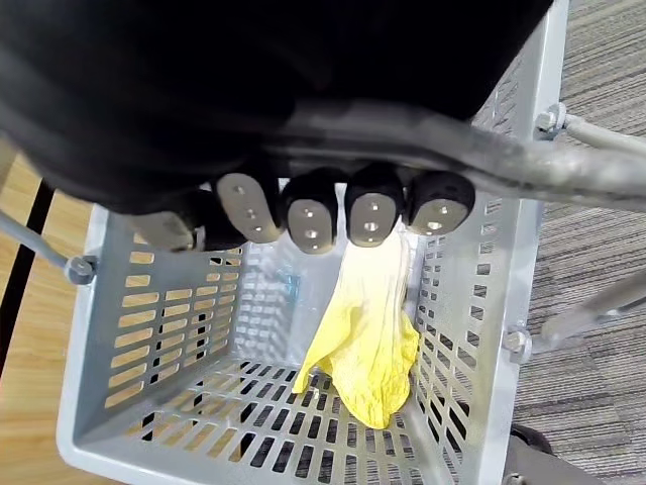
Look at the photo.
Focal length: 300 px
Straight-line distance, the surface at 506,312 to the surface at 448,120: 12 centimeters.
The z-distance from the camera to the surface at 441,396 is 21 centimeters.
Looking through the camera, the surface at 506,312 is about 14 centimeters away.
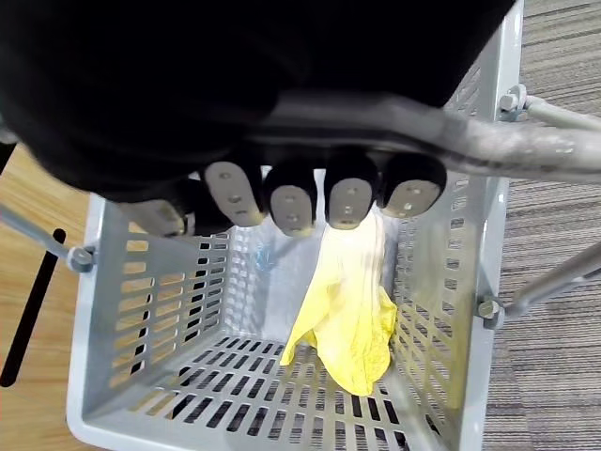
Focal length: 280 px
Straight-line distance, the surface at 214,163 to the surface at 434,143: 5 centimeters.
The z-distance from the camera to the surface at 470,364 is 15 centimeters.
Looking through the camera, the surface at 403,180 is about 8 centimeters away.
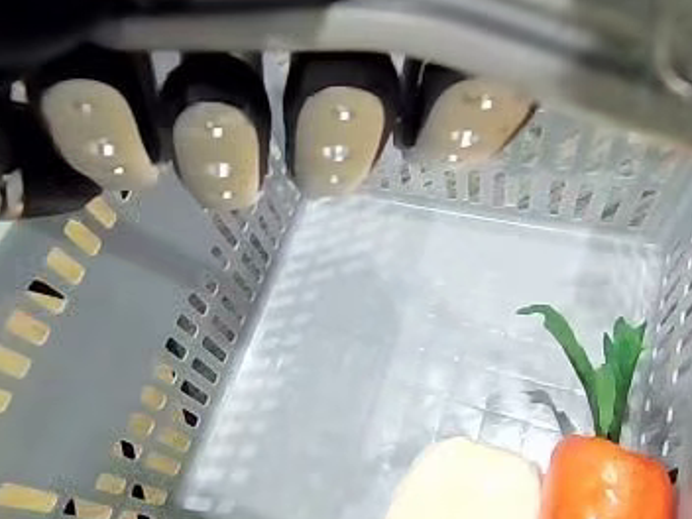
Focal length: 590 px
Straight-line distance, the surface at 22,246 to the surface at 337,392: 18 centimeters.
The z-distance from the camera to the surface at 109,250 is 24 centimeters.
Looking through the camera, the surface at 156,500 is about 28 centimeters away.
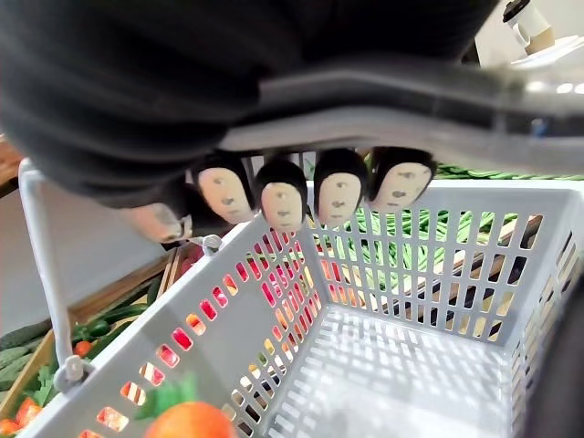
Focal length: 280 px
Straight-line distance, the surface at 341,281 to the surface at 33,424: 30 centimeters.
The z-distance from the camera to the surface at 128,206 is 7 centimeters.
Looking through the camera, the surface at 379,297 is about 33 centimeters away.
